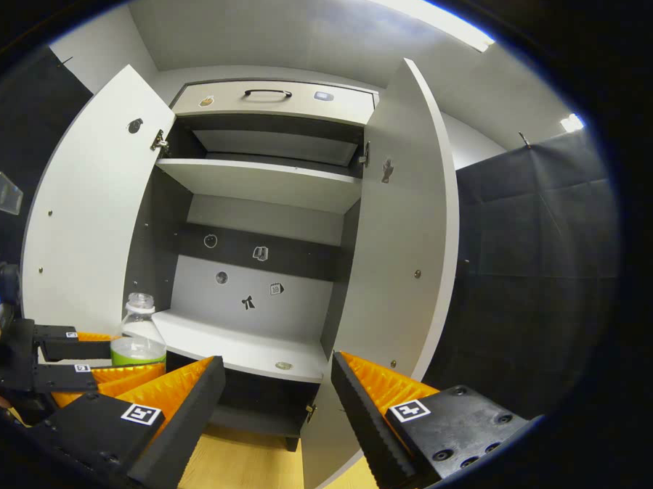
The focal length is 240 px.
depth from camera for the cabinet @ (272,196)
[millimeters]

598 millimeters

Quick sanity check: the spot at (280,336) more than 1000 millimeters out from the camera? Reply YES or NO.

NO

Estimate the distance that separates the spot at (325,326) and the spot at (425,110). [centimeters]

58.9 centimeters

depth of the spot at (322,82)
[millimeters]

474 millimeters

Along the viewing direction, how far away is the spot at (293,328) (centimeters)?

61.2 centimeters

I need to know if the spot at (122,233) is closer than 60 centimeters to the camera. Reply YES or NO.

YES

